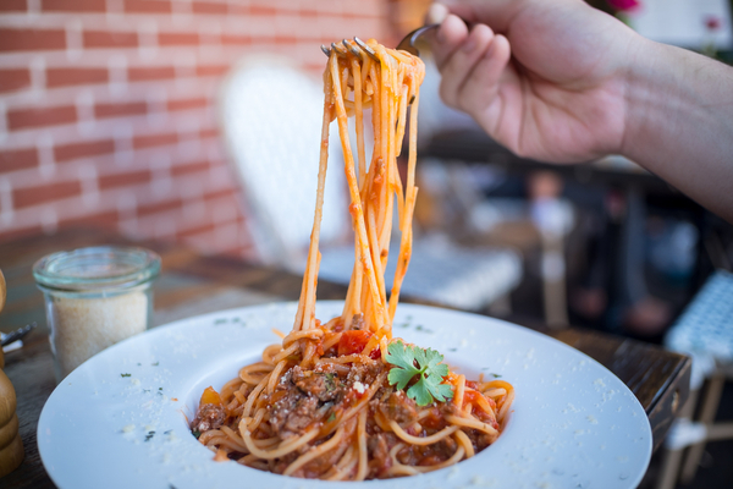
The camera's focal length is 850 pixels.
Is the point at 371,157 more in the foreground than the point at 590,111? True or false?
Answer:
true
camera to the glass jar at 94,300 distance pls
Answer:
approximately 40.8 centimetres
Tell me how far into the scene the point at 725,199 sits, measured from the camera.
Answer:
approximately 47.4 centimetres
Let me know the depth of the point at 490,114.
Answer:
approximately 57.5 centimetres
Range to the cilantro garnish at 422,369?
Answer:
approximately 36.6 centimetres
